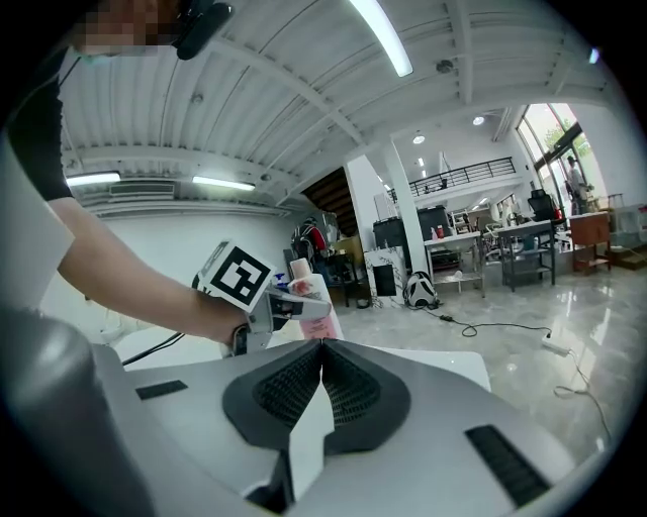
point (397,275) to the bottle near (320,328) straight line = 1.86 metres
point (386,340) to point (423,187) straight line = 9.02 metres
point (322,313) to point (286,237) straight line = 4.65 metres
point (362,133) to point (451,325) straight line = 3.14 metres
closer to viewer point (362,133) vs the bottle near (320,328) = The bottle near (320,328)
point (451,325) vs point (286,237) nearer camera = Point (451,325)
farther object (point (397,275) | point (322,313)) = Point (397,275)
